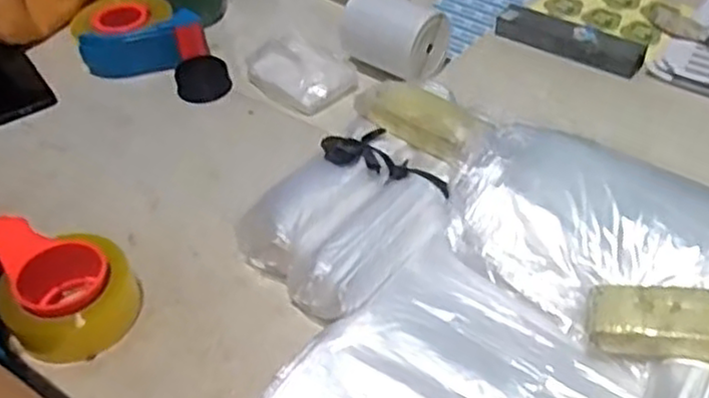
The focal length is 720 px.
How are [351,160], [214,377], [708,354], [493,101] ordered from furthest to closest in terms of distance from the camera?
1. [493,101]
2. [351,160]
3. [214,377]
4. [708,354]

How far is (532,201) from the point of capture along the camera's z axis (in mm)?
653

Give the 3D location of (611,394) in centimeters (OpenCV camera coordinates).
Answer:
(20.4, 15.5, 55.9)

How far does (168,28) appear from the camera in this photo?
3.150ft

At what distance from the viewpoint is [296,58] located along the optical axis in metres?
0.93

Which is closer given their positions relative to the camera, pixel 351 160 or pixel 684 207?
pixel 684 207

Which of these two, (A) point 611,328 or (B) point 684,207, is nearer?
(A) point 611,328

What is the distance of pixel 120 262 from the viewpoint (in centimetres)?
67.0

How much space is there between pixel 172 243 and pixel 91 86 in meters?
0.31

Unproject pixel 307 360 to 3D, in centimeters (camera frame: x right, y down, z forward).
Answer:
(-4.0, 13.9, 62.0)

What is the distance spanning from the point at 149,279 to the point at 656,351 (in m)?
0.47

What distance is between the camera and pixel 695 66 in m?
0.90

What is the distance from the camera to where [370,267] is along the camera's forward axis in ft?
2.15

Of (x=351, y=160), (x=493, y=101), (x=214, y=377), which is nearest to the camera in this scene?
(x=214, y=377)

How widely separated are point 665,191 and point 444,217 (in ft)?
0.68

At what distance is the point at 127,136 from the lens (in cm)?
88.7

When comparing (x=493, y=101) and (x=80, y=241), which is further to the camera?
(x=493, y=101)

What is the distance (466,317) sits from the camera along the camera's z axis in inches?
24.55

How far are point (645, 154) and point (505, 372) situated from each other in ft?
1.20

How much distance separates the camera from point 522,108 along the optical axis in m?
0.86

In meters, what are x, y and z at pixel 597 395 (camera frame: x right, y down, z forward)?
(0.193, 0.156, 0.559)

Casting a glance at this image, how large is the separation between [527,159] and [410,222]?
4.99 inches

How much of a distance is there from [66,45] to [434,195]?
0.60 meters
